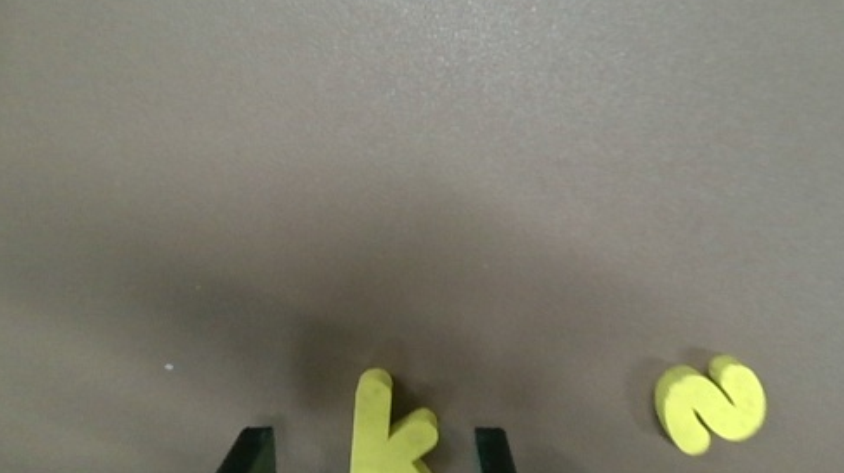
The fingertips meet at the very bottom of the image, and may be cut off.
Homework: in the wrist camera image, how far above or below the gripper axis is the yellow letter at column 387, row 453?
-> 3 mm up.
What is the depth value of the yellow letter at column 387, row 453?
1: 72 mm
2: 246 mm
3: 108 mm
4: 163 mm
-> 4
